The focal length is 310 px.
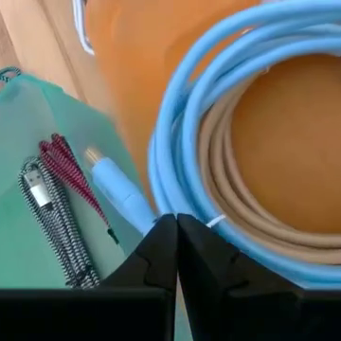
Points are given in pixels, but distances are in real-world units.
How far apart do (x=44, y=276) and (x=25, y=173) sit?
0.285 ft

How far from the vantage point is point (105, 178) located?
0.127m

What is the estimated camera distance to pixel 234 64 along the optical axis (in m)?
0.134

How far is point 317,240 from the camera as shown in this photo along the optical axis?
0.146m

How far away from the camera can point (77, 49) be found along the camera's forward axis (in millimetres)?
227

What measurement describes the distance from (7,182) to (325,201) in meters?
0.238

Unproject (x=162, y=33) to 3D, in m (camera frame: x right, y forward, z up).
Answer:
(-0.006, 0.201, 0.089)

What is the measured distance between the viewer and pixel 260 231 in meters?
0.156

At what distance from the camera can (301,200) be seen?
16.9 cm

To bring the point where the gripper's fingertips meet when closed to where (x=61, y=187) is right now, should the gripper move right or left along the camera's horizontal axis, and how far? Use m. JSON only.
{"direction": "left", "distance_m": 0.085}

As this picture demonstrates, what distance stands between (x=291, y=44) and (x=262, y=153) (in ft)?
0.203

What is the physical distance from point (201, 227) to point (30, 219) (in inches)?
7.99

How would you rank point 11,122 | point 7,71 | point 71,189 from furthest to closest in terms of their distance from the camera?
point 7,71 → point 71,189 → point 11,122

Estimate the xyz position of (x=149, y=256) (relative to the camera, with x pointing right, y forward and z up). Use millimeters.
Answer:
(-5, 71, -20)

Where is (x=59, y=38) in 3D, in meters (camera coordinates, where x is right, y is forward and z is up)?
(-0.087, 0.235, 0.104)

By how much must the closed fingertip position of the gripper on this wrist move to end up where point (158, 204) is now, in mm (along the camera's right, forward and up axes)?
(-6, 13, 6)

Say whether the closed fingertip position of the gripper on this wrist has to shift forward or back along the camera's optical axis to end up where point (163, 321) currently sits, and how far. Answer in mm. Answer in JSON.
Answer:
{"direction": "back", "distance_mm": 73}

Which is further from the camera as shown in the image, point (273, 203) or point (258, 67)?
point (273, 203)

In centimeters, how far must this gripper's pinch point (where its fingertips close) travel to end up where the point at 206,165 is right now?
5.7

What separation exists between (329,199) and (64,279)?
19.2 cm

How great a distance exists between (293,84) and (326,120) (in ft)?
0.084

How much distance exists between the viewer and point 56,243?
0.735 ft

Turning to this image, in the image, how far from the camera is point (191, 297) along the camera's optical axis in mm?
83

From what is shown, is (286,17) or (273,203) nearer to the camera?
(286,17)

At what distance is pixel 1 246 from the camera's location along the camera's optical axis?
0.862ft

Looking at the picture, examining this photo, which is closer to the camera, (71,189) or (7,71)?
(71,189)

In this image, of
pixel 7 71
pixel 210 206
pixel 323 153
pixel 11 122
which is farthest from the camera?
pixel 7 71
